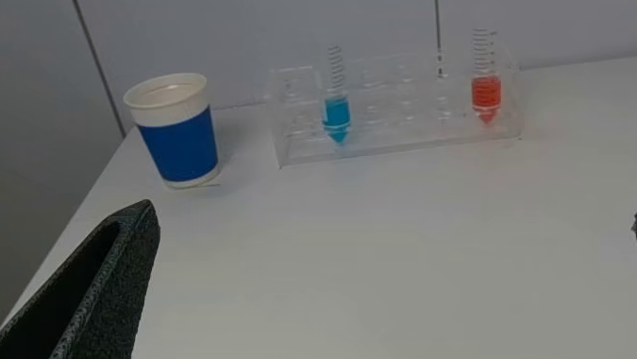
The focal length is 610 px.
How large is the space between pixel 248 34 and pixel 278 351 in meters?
0.450

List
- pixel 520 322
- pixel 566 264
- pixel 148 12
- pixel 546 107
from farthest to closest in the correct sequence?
pixel 148 12, pixel 546 107, pixel 566 264, pixel 520 322

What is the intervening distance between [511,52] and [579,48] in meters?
0.084

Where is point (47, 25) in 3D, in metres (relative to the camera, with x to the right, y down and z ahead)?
(-0.316, -0.178, 0.748)

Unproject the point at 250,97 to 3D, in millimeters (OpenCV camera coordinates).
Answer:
(-84, -101, 786)

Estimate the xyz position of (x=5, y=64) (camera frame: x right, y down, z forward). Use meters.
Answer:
(-0.382, -0.138, 0.779)

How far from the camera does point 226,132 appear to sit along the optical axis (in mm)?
731

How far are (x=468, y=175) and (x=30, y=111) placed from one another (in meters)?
0.577

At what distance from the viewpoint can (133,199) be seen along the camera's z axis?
24.18 inches

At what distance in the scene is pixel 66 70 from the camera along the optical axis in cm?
77.8

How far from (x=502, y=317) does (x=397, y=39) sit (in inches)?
17.23

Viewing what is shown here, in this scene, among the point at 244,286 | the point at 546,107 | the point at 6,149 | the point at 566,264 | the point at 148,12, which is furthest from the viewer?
the point at 6,149

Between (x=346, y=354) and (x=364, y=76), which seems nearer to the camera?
(x=346, y=354)

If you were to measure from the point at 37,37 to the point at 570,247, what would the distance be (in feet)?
2.119

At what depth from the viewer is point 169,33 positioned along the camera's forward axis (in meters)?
0.745

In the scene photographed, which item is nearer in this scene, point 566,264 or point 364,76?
point 566,264

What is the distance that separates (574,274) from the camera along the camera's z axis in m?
0.411

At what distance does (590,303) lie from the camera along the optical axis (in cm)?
38.4

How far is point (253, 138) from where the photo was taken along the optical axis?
2.298ft

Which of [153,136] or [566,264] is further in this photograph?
[153,136]

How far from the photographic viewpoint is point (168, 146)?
0.595 meters

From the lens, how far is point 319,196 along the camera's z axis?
0.563m

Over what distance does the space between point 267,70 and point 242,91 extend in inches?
1.70
